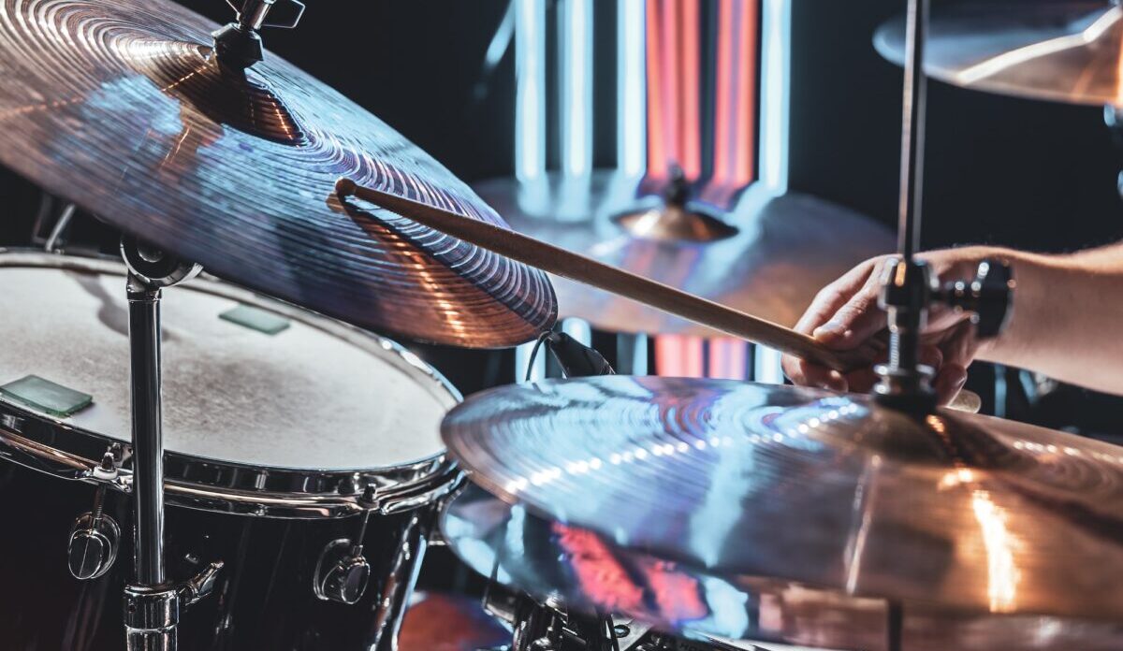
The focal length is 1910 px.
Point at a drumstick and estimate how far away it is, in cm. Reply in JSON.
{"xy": [614, 282], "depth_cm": 98.0}
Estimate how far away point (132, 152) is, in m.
0.92
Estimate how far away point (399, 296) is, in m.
0.97
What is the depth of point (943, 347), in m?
1.12
